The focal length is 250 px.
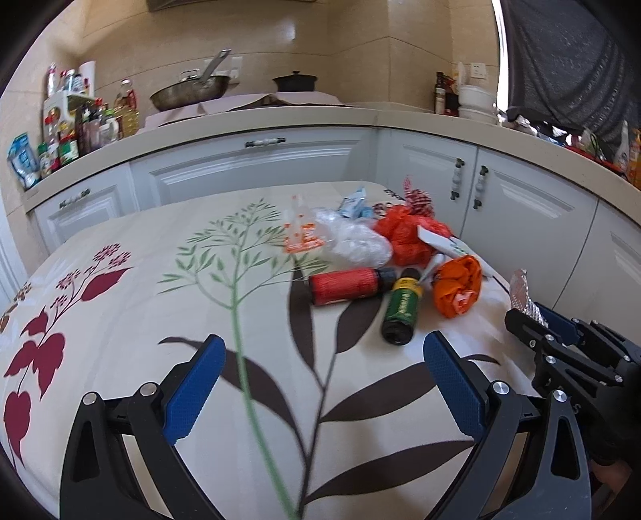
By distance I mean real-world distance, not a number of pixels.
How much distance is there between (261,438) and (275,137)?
717 mm

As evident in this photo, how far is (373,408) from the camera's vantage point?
0.120 meters

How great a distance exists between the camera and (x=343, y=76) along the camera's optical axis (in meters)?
0.952

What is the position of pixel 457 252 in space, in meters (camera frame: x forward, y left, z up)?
(0.205, -0.124, 0.015)

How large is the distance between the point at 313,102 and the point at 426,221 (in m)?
0.737

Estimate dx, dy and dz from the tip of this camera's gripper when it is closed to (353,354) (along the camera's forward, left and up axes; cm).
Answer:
(2.2, -2.0, -2.1)

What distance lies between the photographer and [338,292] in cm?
18.2

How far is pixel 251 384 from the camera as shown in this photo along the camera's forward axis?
133 mm

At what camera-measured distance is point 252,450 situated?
3.84 inches

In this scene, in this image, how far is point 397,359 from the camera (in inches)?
5.79

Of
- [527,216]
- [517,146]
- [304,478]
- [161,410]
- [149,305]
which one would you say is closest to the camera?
[161,410]

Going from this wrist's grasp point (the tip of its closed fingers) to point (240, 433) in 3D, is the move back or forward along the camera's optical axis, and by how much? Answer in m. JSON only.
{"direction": "back", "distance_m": 0.025}

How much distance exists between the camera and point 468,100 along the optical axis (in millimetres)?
708

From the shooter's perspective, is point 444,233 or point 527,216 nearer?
point 444,233

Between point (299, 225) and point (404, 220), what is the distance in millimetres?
110

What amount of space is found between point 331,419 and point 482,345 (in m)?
0.121

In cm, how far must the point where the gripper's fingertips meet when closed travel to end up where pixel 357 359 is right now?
3.7

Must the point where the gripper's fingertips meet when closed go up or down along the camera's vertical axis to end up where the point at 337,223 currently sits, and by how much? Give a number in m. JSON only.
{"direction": "up", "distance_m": 0.076}

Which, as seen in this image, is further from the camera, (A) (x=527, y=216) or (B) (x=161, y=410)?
(A) (x=527, y=216)

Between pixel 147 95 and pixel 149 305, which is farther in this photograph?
pixel 147 95

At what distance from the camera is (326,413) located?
11.9 cm

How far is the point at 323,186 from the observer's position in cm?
46.6

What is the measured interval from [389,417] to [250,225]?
0.280 metres

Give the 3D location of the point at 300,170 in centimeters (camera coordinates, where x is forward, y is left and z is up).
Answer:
(72.8, 7.3, 31.0)

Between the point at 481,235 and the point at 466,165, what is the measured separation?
0.193 m

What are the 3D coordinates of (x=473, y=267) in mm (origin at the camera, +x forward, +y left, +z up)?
(170, -119, 1)

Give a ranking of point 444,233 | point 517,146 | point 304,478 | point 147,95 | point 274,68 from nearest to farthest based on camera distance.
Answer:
point 304,478 < point 444,233 < point 517,146 < point 147,95 < point 274,68
